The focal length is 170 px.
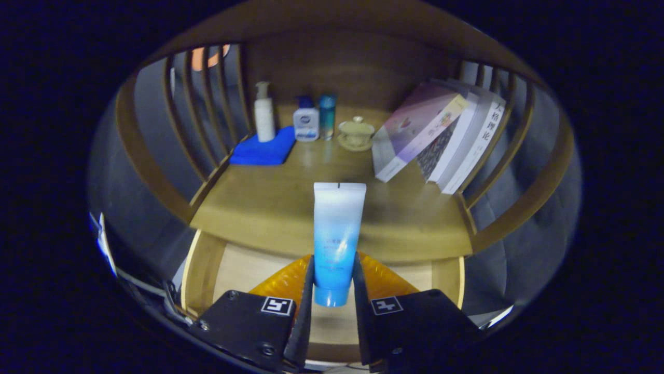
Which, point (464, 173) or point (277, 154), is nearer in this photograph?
point (464, 173)

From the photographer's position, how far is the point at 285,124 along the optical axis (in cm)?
40.0

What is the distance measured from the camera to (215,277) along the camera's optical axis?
0.749 feet

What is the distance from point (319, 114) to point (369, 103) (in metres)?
0.120

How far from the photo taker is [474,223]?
221 mm

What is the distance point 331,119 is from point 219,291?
1.673ft

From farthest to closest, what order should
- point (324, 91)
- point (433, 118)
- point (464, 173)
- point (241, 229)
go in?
1. point (324, 91)
2. point (464, 173)
3. point (241, 229)
4. point (433, 118)

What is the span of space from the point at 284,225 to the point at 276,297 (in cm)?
16.5

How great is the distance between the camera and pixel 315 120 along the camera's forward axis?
34.5 cm

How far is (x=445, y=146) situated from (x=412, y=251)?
0.693 feet

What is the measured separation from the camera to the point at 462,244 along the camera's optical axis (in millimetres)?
197

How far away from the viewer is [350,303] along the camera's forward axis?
0.795 feet

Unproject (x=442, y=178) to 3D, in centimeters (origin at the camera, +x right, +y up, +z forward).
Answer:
(20.8, 2.3, 28.2)

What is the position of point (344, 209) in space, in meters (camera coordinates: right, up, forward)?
(0.005, -0.016, 0.115)

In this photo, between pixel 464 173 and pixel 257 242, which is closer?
pixel 257 242

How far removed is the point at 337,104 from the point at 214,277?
1.731ft

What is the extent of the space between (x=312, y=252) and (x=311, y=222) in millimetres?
50

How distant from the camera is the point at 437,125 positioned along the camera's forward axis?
7.51 inches

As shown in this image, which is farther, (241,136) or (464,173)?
(241,136)

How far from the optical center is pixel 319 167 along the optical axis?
31.0 cm

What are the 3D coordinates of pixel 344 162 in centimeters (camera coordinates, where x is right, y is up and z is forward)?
(1.5, 5.8, 32.2)

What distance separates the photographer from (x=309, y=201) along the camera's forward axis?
0.253 metres

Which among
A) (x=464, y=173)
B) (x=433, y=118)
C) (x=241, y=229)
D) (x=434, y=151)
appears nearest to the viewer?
(x=433, y=118)
